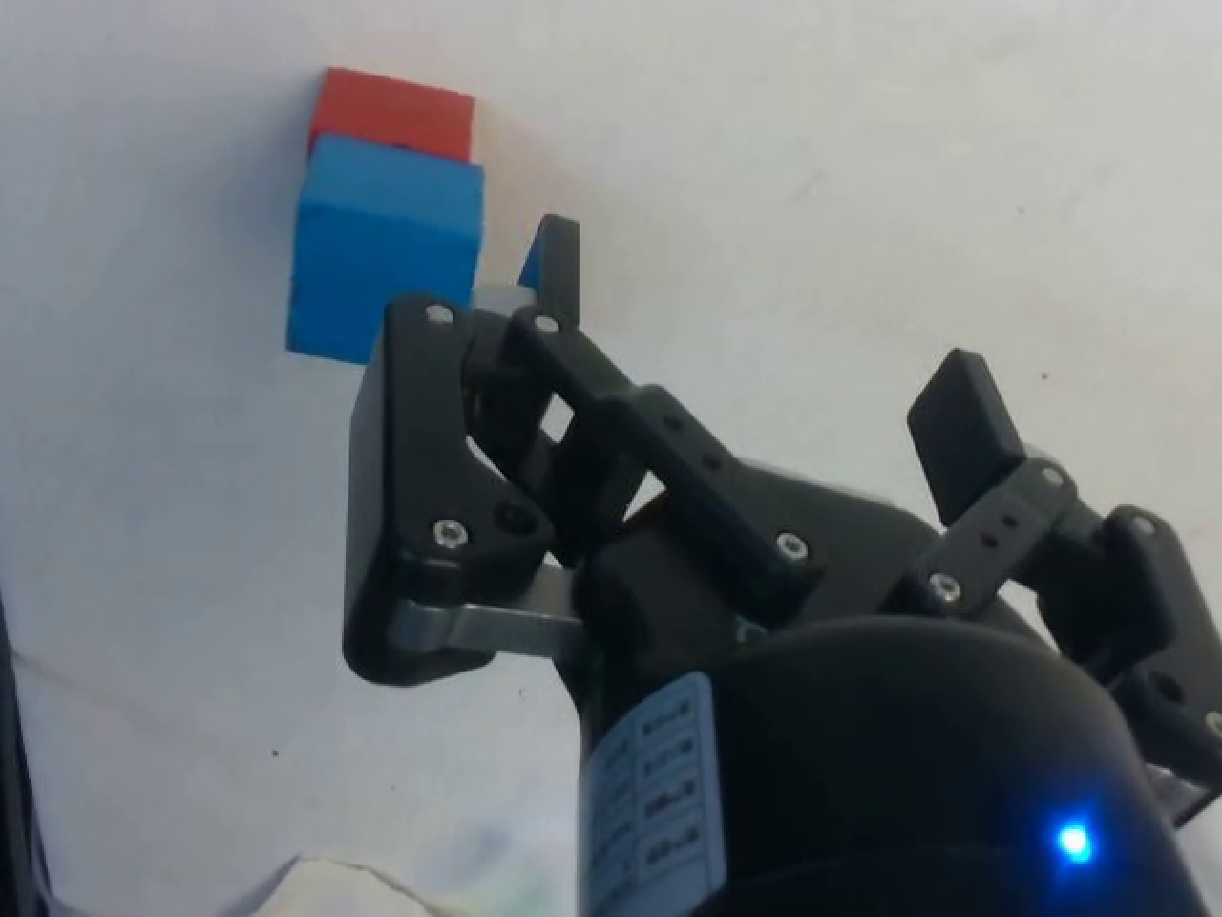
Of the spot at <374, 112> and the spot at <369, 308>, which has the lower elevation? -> the spot at <374, 112>
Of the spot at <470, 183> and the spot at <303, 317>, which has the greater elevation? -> the spot at <303, 317>
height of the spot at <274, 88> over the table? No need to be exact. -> 0 inches
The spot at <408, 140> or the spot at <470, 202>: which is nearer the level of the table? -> the spot at <408, 140>
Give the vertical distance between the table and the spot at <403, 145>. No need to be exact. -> 2 inches
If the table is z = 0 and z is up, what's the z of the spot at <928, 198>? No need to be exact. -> 0 inches
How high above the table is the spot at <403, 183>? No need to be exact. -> 3 inches
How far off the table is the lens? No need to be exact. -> 16 inches
